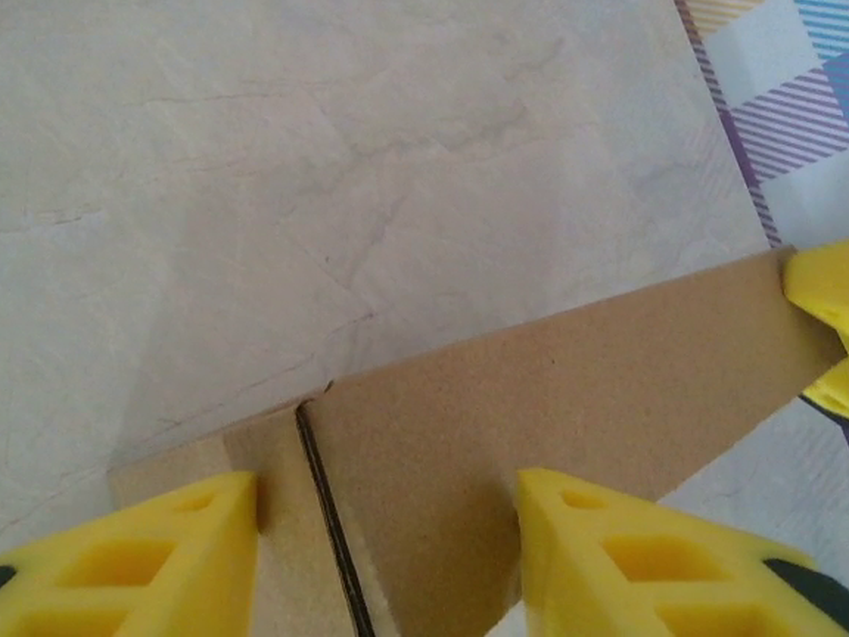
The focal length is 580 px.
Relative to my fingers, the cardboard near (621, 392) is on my right.
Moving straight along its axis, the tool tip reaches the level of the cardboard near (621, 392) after 27 millimeters.
